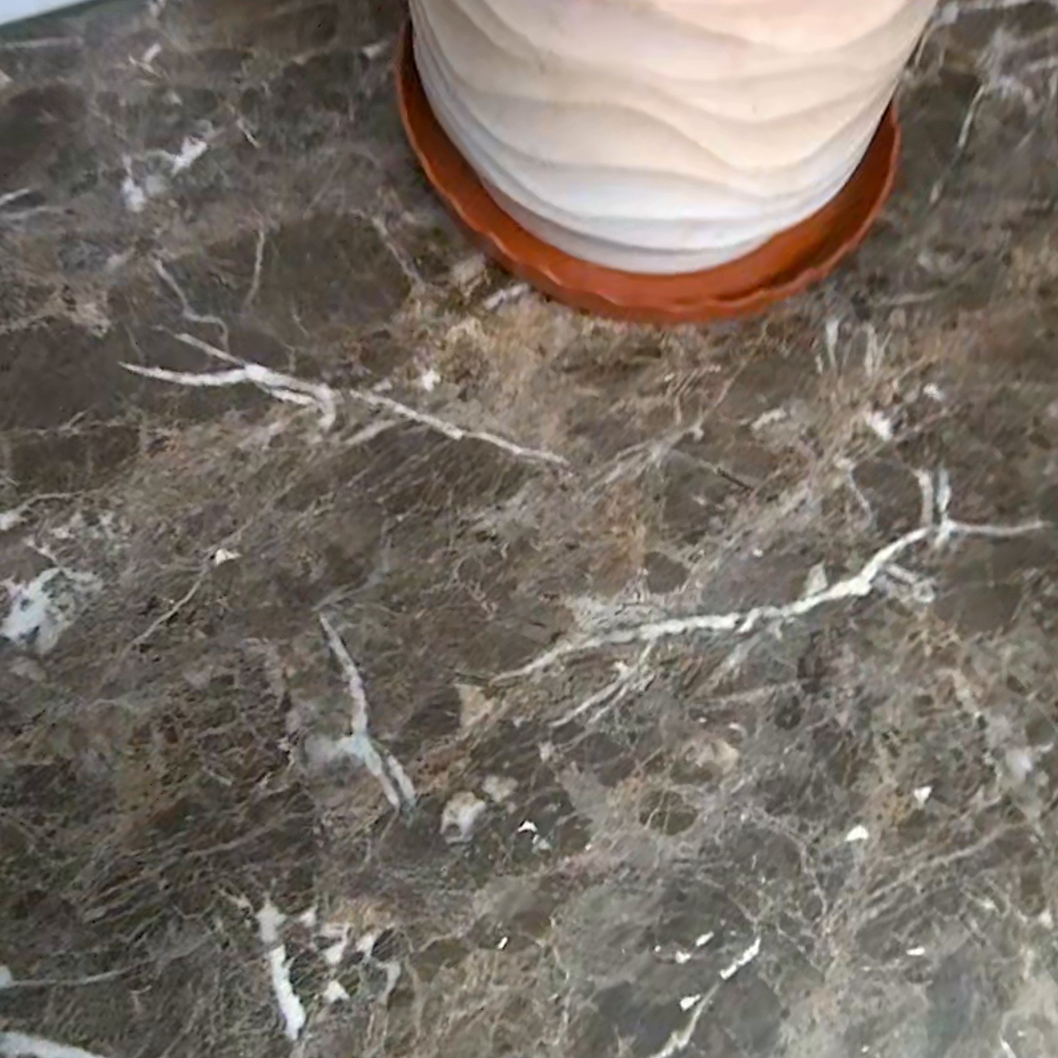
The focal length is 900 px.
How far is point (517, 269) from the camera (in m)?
0.356
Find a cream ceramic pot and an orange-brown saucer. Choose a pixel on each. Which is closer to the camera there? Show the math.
Cream ceramic pot: at (663, 108), depth: about 29.3 cm
Orange-brown saucer: at (796, 258), depth: about 36.9 cm
Comparison: 29.3 < 36.9
Answer: cream ceramic pot
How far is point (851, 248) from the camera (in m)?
0.399
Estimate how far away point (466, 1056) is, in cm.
27.7
